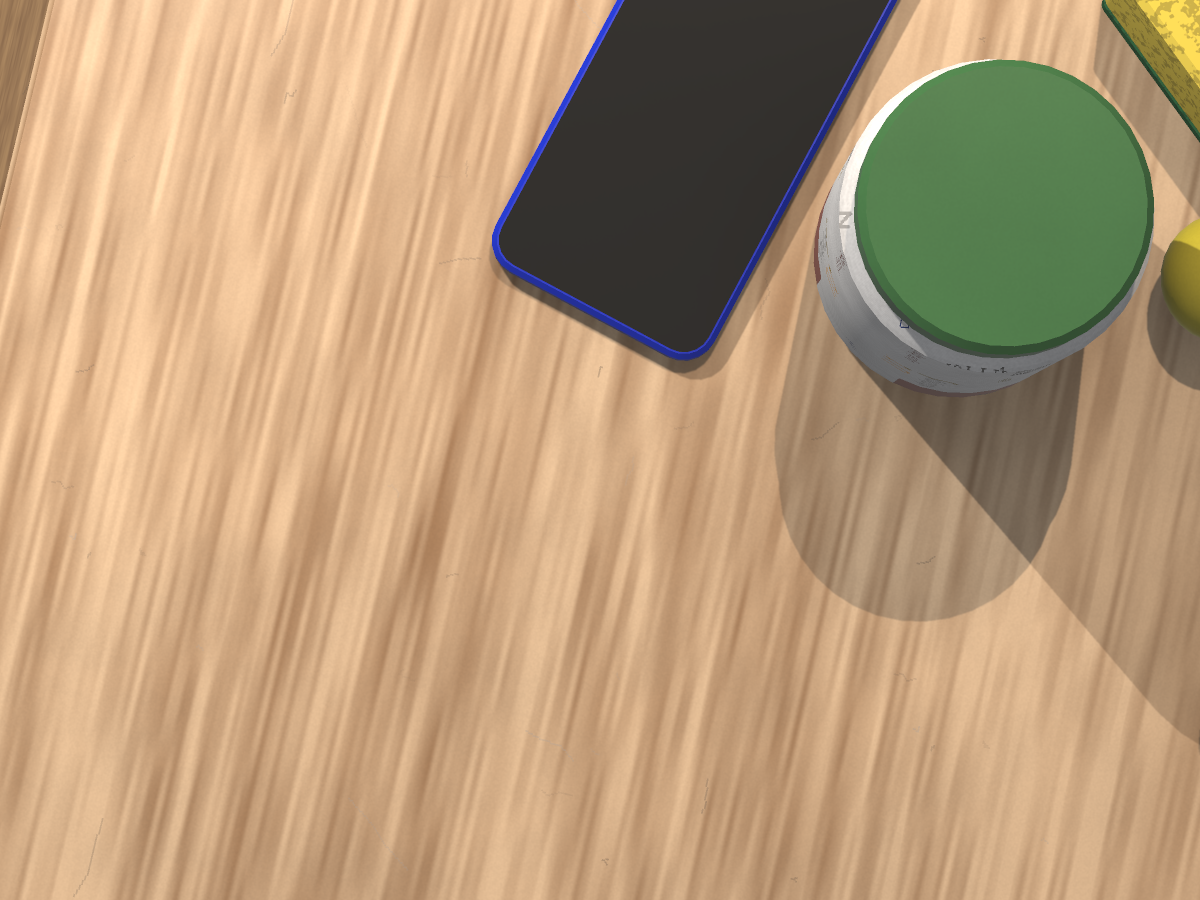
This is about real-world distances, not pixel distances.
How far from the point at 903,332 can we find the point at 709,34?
0.457 ft

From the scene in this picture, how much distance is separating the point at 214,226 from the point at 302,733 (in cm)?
14.7

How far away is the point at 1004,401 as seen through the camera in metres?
0.908

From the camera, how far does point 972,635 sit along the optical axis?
904mm

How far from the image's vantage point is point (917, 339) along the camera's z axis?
806mm

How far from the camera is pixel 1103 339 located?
90.8 cm

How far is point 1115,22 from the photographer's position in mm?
909

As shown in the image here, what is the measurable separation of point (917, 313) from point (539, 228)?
0.495ft

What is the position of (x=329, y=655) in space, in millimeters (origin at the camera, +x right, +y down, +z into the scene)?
(-77, 58, 904)

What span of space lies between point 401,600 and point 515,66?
156mm

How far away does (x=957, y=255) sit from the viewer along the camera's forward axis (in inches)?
31.08

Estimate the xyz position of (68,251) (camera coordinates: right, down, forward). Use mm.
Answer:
(-152, -57, 909)

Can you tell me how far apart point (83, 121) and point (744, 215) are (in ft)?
0.628

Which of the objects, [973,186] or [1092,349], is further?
[1092,349]

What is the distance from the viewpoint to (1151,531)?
90.6 centimetres

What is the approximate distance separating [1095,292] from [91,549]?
300 mm

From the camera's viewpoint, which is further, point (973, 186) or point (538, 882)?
point (538, 882)

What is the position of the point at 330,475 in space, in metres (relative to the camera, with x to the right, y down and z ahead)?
(-0.077, 0.007, 0.906)

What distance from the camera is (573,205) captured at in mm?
902

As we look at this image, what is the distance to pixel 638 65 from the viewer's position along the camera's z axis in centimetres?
90.4
